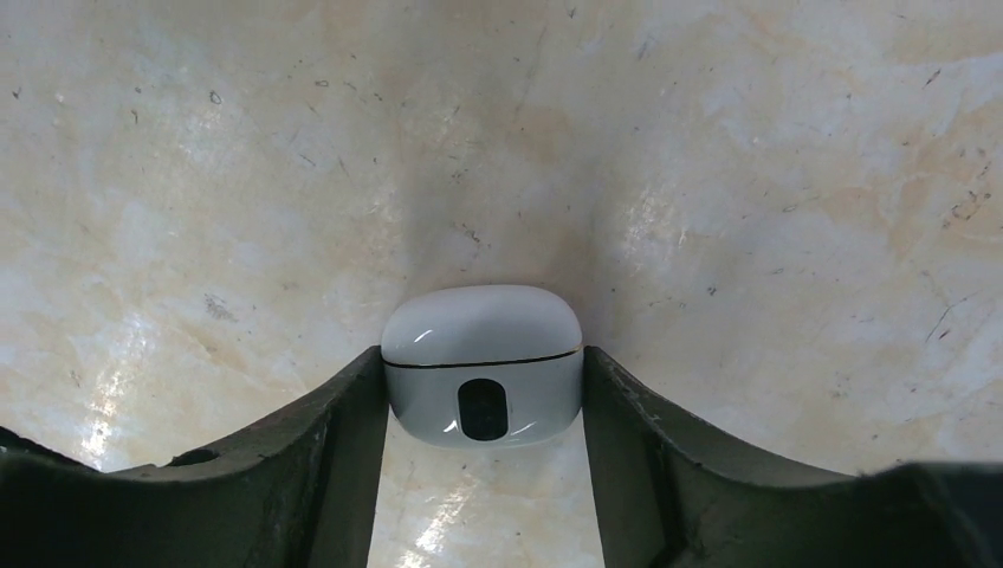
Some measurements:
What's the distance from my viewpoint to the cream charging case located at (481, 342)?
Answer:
Depth: 12.9 centimeters.
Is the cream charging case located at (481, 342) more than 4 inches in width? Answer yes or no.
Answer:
No
